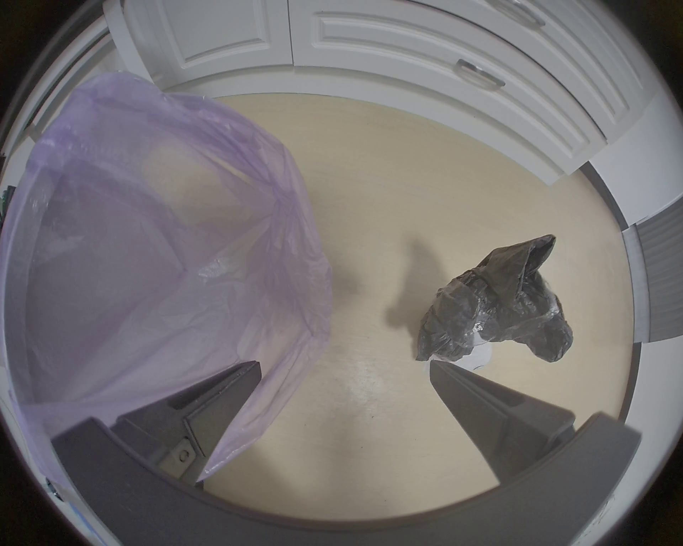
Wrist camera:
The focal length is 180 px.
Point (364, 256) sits 10.1 inches from the camera.
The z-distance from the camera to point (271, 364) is 8.2 inches.
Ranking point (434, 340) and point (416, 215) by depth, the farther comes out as point (416, 215).
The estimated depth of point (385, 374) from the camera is 8.6 inches.
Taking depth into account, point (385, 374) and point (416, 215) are 9.5 inches apart.
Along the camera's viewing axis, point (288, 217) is 9.8 inches out.
